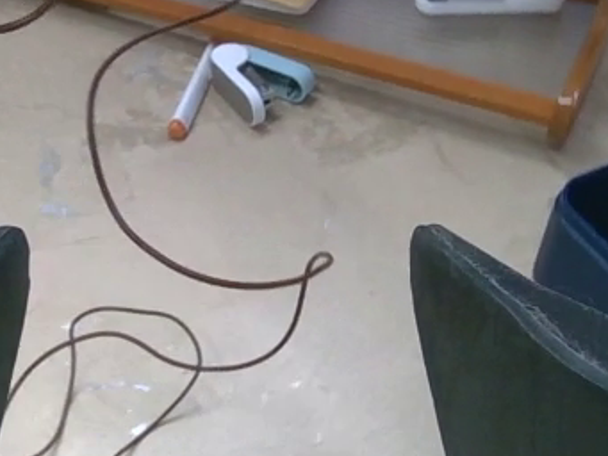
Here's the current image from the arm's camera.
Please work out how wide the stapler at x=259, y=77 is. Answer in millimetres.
approx. 63mm
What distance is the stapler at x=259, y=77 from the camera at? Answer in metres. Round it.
approx. 0.52m
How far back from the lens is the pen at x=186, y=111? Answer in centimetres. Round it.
approx. 51cm
